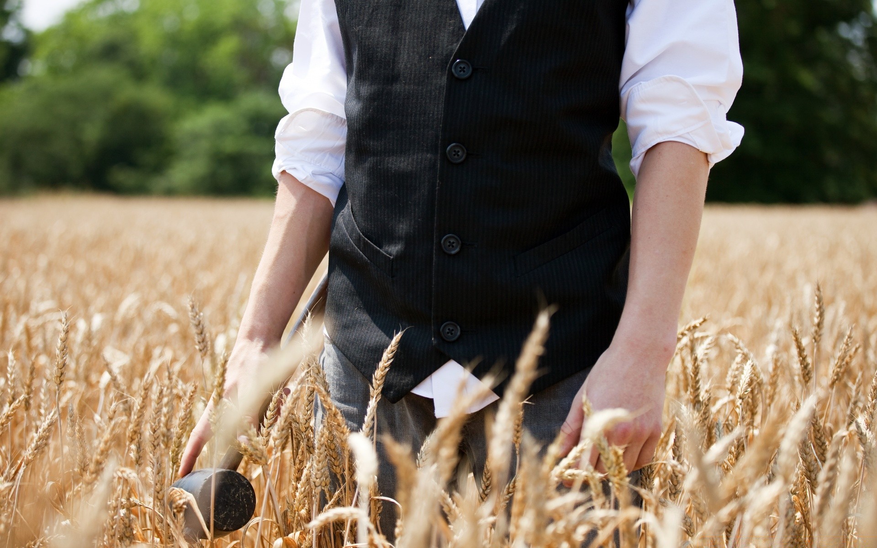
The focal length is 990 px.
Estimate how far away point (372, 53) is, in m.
1.250
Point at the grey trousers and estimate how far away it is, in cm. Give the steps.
Position in the image: (422, 418)
Opposite edges: (319, 416), (561, 424)
Size in pixels = sqrt((561 - 319)**2 + (424 - 416)**2) = 242 px
Real size ~ 30.6 cm
Depth = focal length * real size / size in pixels = 990 * 30.6 / 242 = 125.2 cm
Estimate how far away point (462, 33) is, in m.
1.190
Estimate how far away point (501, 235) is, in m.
1.174
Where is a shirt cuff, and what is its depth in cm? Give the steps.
Position in the image: (676, 119)
Opposite edges: (621, 106), (742, 136)
Size in pixels = sqrt((742 - 621)**2 + (136 - 106)**2) = 125 px
Real size ~ 14.4 cm
Depth = focal length * real size / size in pixels = 990 * 14.4 / 125 = 114.0 cm
